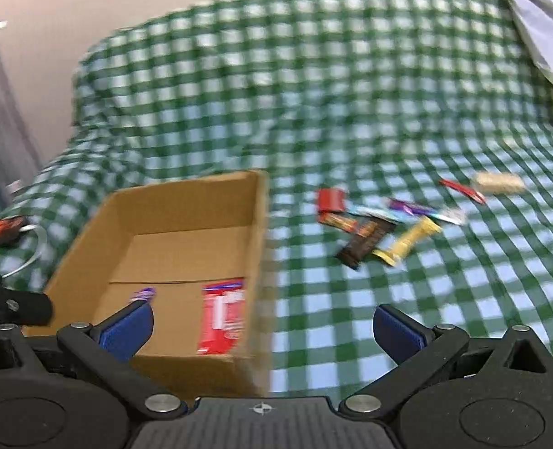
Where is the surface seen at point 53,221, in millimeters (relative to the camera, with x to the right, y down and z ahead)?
(-399, -6, 518)

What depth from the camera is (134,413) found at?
0.054 m

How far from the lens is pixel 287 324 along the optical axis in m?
0.433

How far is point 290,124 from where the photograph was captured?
0.722 meters

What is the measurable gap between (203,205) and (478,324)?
0.458 m

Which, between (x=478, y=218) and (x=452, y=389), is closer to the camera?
(x=452, y=389)

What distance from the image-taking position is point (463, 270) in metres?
0.439

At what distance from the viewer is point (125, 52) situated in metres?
0.709

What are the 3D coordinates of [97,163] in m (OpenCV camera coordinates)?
(-0.406, -0.140, 0.690)

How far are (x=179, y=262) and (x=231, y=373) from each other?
0.940 feet

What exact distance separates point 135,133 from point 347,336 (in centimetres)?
68.2

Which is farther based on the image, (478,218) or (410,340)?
(478,218)

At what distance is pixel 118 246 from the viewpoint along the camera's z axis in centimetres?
54.9

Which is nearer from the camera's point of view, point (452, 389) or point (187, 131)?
point (452, 389)

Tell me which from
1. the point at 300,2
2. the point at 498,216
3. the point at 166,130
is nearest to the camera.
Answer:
the point at 498,216

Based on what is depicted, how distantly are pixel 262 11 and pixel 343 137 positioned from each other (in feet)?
1.146

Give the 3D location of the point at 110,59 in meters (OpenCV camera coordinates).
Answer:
(-0.414, -0.417, 0.713)

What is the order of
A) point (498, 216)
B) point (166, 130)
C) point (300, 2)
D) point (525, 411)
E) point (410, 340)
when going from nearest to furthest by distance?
point (525, 411), point (410, 340), point (498, 216), point (300, 2), point (166, 130)

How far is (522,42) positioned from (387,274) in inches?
30.94

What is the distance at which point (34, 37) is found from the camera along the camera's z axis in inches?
30.20

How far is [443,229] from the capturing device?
522mm

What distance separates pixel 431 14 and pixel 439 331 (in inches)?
33.38

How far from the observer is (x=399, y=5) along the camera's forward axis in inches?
25.66
